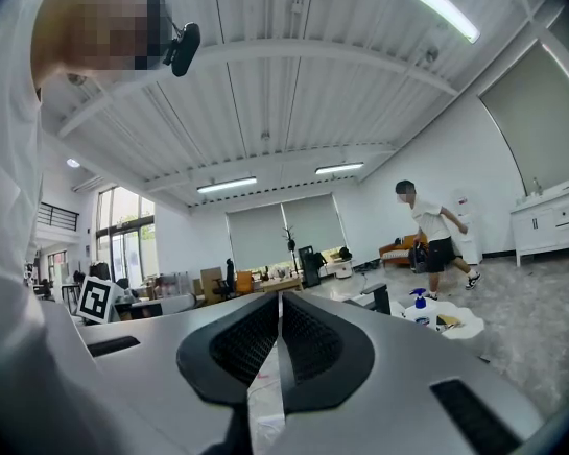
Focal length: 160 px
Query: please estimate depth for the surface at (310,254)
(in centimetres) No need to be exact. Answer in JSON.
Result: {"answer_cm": 414}
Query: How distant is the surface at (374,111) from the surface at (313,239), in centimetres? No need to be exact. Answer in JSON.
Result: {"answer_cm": 356}
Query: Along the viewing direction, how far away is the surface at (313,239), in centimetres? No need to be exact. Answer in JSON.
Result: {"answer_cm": 468}
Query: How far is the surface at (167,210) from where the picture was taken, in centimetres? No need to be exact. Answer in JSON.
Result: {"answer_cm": 418}
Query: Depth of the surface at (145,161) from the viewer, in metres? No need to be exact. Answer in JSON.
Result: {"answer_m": 1.92}
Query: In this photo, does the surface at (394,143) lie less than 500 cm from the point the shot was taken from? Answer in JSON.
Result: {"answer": true}
